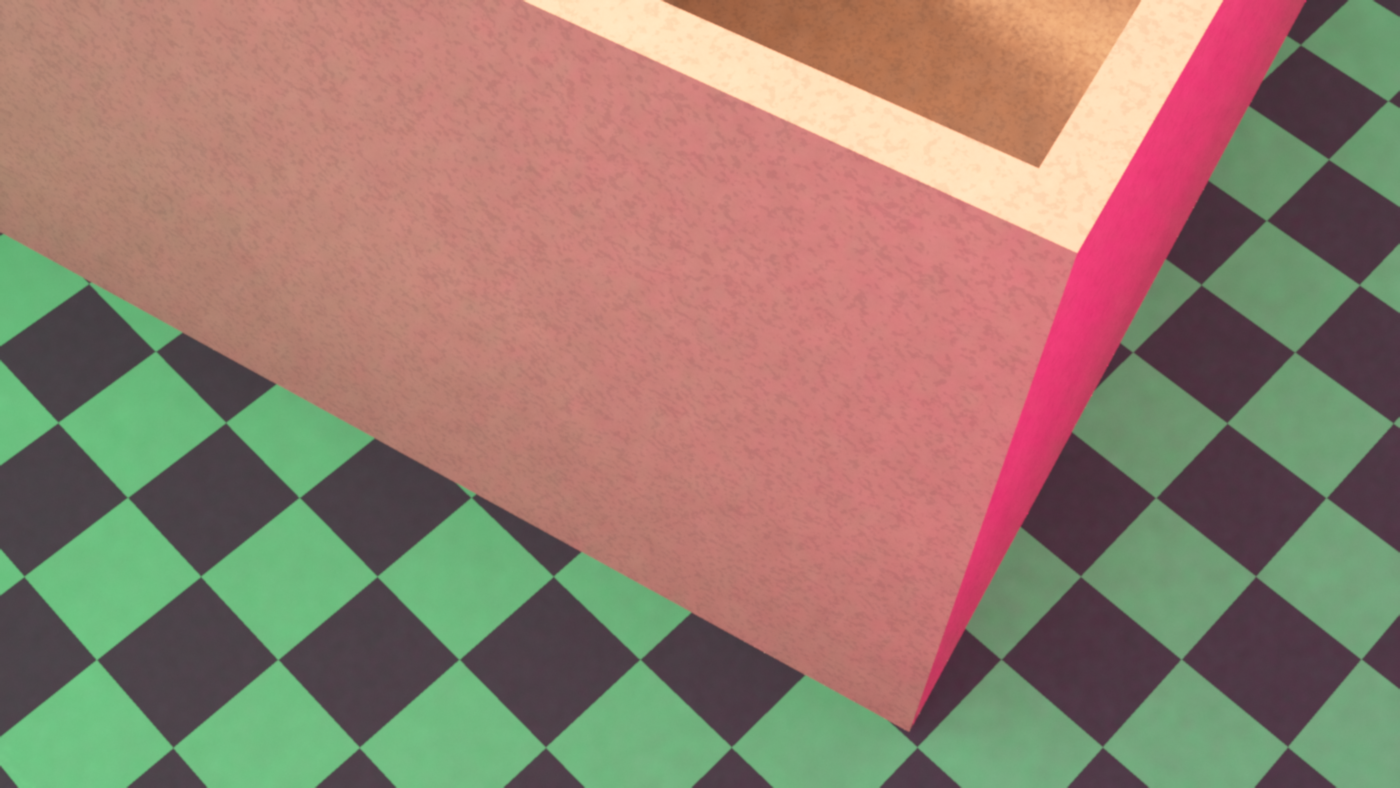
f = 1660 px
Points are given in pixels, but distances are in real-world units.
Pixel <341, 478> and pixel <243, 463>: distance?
2.3 cm.
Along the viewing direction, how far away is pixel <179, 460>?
37.0 cm.
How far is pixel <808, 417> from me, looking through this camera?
25.8 cm.
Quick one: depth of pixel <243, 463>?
37.0 cm.
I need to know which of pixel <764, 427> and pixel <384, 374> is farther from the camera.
Pixel <384, 374>.
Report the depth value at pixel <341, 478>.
36.8 cm.
